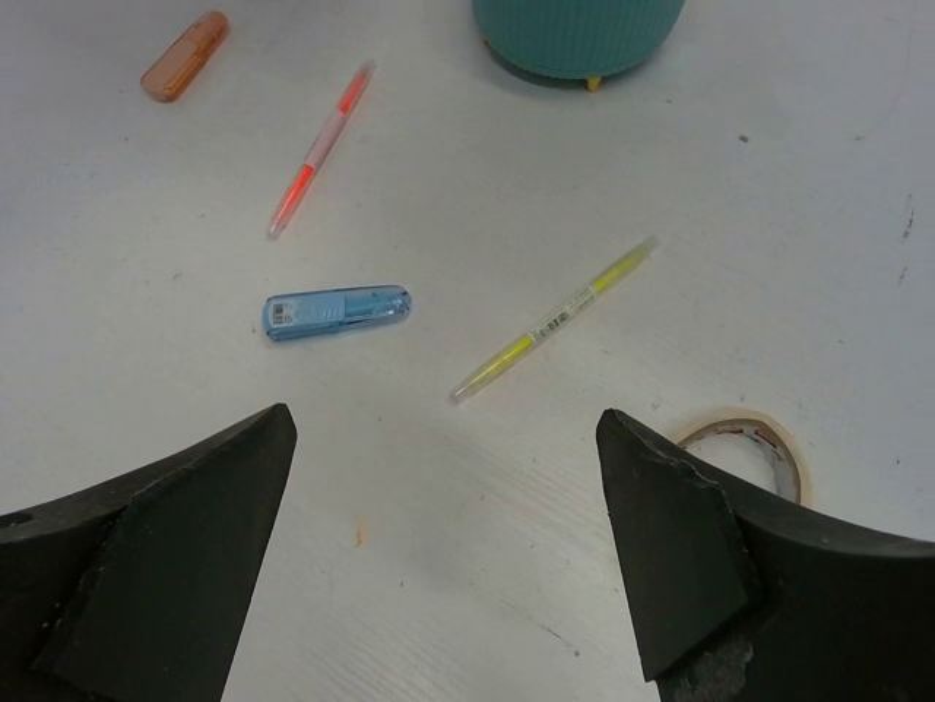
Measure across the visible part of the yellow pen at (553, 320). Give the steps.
Physical span ~ 15.9 cm
Edge pixels: (452, 400), (656, 241)
Span in the image = sqrt((656 - 452)**2 + (400 - 241)**2) = 259 px
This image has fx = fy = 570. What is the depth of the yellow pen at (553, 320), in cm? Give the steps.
Distance from the camera = focal length * physical span / span in the image = 570 * 15.9 / 259 = 35.0 cm
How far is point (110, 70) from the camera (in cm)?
42.6
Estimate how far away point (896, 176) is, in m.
0.357
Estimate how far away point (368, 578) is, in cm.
28.7
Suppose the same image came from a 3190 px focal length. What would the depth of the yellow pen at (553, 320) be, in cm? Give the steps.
Distance from the camera = focal length * physical span / span in the image = 3190 * 15.9 / 259 = 195.8 cm
